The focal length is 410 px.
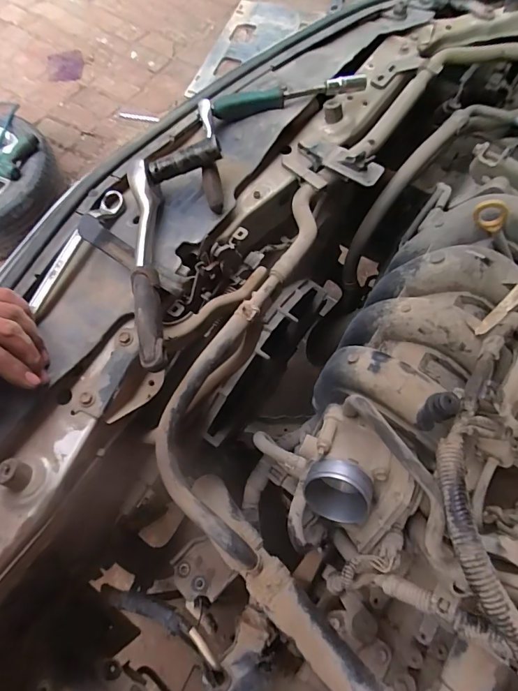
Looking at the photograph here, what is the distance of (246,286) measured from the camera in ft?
1.406

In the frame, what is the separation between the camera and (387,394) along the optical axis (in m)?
0.399

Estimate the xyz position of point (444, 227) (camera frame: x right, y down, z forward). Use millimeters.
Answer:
(219, -139, 489)

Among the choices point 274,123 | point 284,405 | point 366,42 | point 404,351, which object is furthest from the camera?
point 284,405

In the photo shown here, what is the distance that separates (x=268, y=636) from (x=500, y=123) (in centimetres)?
79.8

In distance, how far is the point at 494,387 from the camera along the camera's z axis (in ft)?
1.166

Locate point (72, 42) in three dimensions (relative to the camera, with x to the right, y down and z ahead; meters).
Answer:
(-0.815, -1.324, 1.809)

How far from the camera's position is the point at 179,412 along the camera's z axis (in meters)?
0.407

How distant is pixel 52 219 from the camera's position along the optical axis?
0.436 metres

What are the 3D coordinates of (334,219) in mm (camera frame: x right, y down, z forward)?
(115, -193, 634)

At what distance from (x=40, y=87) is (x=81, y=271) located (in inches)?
72.29

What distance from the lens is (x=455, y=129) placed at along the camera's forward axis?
23.51 inches

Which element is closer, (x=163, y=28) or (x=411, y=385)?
(x=411, y=385)

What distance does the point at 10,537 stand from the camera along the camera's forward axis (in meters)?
0.343

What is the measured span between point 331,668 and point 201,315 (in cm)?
35.9

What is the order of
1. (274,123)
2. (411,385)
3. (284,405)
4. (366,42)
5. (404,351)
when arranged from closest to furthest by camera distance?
(411,385)
(404,351)
(274,123)
(366,42)
(284,405)

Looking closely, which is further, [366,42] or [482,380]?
[366,42]

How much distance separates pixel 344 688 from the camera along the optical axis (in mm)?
384

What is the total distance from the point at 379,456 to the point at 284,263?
0.710ft

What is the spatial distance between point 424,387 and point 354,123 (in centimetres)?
34.2

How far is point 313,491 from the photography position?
43.7cm

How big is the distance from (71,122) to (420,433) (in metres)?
1.884

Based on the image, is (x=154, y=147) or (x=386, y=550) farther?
(x=154, y=147)
